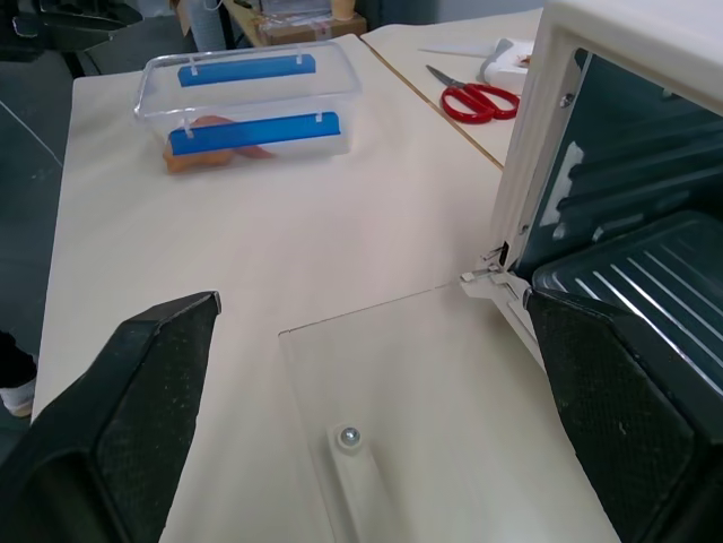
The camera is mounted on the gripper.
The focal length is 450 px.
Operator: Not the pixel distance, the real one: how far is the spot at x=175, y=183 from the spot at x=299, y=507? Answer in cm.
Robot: 29.8
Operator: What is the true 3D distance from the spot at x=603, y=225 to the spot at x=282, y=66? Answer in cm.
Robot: 34.2
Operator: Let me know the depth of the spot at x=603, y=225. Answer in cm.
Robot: 27.0
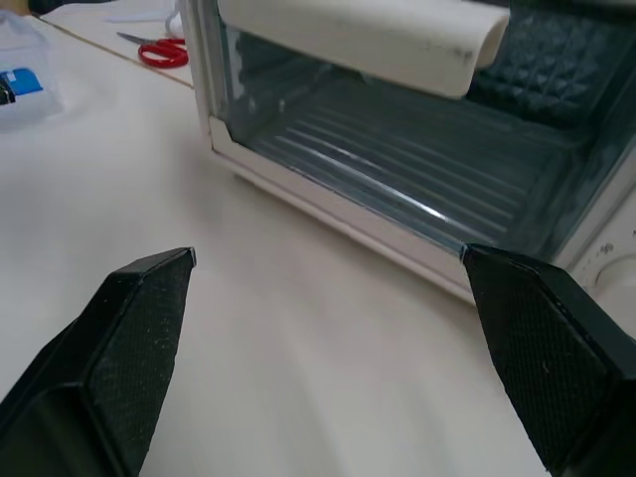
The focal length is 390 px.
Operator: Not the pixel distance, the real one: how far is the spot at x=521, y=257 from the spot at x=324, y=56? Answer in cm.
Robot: 13.1
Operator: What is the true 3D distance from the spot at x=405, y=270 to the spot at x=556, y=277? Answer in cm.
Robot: 19.0
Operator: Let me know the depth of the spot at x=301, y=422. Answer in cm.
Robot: 19.0
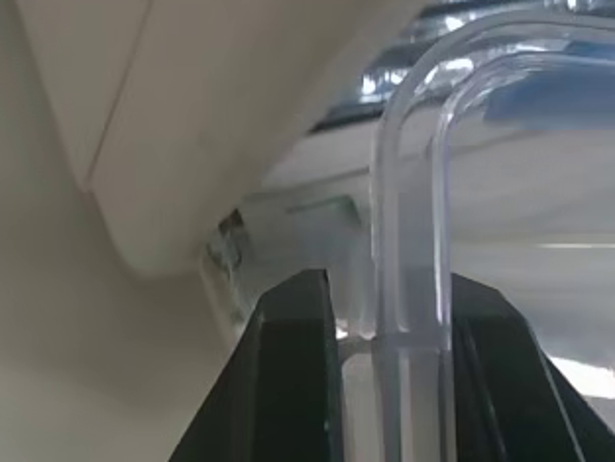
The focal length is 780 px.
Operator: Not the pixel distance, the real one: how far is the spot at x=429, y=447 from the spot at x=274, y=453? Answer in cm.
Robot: 1.9
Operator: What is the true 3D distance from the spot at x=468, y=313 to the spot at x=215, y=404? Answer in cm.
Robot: 2.7
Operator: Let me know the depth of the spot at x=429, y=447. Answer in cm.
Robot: 7.6
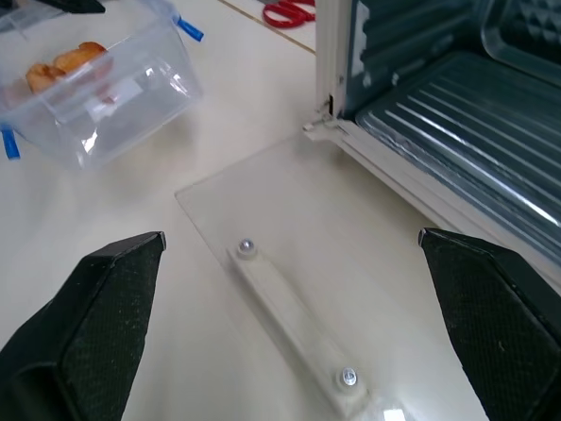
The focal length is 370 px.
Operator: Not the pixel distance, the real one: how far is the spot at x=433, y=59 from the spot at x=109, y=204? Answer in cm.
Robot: 30.3
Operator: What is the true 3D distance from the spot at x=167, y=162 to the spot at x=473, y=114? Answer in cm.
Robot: 25.5
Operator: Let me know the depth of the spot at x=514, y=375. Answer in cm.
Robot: 6.3
